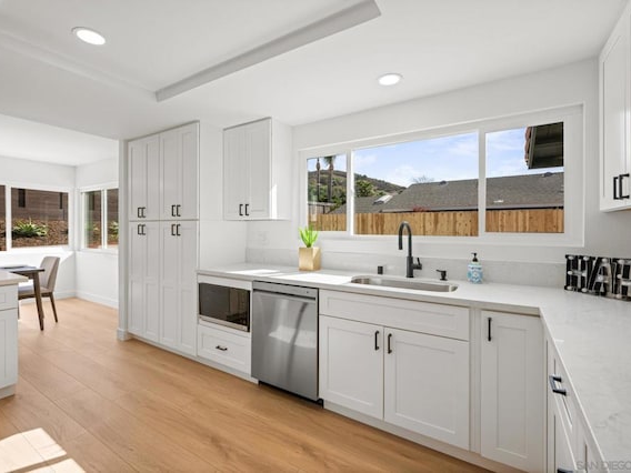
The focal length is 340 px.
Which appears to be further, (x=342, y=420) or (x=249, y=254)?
(x=249, y=254)

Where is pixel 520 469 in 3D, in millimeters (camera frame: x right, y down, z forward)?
(1038, 1182, 1742)

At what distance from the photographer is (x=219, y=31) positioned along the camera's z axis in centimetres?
186

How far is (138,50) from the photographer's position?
204 centimetres

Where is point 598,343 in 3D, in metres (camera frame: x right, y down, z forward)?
(0.94, 0.36, 1.15)

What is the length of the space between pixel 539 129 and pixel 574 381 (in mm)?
2004

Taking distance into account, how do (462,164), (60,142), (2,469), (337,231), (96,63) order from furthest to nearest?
(60,142) → (337,231) → (462,164) → (96,63) → (2,469)

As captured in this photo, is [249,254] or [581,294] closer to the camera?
[581,294]

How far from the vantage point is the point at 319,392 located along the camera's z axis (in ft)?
7.88

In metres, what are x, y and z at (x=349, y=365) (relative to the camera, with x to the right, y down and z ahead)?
(0.22, 0.86, 2.26)

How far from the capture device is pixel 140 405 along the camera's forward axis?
2.41 meters

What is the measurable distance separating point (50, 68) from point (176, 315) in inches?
88.4

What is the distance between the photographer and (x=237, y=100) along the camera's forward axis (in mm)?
2644

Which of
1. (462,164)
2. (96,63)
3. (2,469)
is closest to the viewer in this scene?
(2,469)

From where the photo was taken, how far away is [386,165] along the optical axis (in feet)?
9.67

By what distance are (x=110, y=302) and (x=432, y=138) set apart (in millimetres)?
5428

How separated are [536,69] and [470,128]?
0.50 m

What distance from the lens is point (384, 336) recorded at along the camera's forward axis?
2104 mm

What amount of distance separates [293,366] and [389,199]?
5.19ft

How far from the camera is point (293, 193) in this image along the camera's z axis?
3.35m

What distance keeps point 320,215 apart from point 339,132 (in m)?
0.79

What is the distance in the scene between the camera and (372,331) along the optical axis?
7.06 feet
